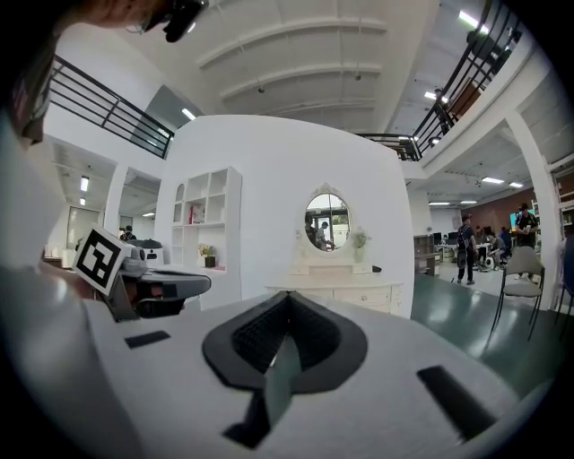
The spot at pixel 174,155 and the spot at pixel 259,258: which is further from the camera?
the spot at pixel 174,155
Tell me if the spot at pixel 291,106 is beyond 300 cm from the camera. (Y/N)
Y
What's the depth of the spot at pixel 293,236 in this frame?
134 cm
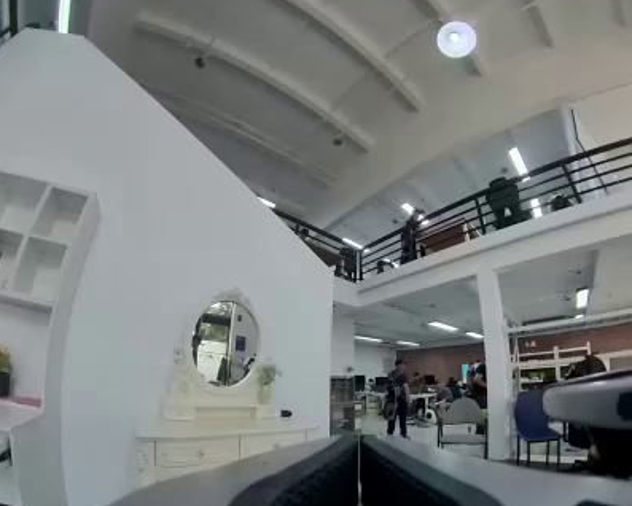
The spot at pixel 507,290 and the spot at pixel 417,123: which is further from the camera?
the spot at pixel 417,123
Tell me if the spot at pixel 273,416 is beyond 200 cm from the camera. (Y/N)
N
What's the depth of the spot at pixel 430,422 in this frame?
462 cm
